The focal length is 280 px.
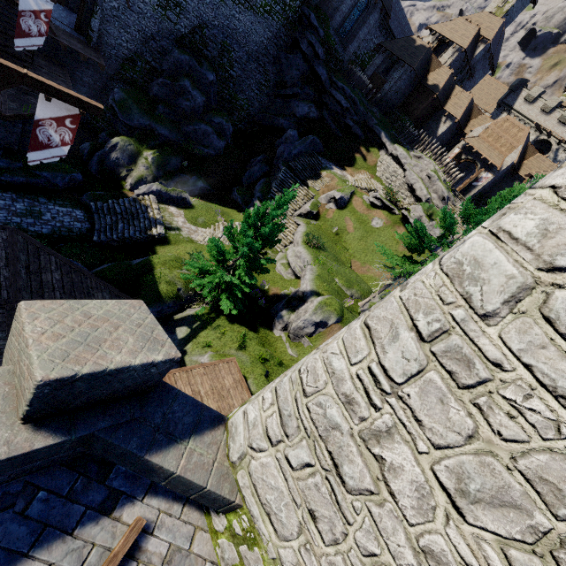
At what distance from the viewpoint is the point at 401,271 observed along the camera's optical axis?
15.7 meters

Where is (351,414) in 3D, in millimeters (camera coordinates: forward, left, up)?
(2811, -681, -1304)

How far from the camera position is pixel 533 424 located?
6.38 feet

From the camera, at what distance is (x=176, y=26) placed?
23.8 metres

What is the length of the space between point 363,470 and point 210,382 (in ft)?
28.1

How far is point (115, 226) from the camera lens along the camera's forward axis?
1852 cm

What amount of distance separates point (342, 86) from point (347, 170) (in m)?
8.87

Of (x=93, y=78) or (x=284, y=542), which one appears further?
(x=93, y=78)

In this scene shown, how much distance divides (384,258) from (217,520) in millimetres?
23493

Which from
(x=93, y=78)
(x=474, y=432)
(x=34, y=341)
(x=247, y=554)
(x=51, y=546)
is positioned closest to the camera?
(x=474, y=432)

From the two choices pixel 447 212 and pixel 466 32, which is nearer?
pixel 447 212

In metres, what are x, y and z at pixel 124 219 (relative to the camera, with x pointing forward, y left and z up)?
(19.16, 10.75, 4.28)

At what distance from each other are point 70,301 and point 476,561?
4675 millimetres

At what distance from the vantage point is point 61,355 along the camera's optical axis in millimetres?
2703

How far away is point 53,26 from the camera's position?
1972 centimetres

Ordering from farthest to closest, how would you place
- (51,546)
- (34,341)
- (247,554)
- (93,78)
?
(93,78), (247,554), (51,546), (34,341)

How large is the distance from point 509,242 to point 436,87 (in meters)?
44.6

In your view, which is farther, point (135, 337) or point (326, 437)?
point (135, 337)

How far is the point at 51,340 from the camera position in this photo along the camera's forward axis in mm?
2818

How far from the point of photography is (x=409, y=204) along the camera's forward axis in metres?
27.8

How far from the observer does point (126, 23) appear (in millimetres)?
22344

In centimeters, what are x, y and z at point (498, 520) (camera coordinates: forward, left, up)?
(205, -156, -172)

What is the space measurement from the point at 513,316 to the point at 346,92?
37.1 meters
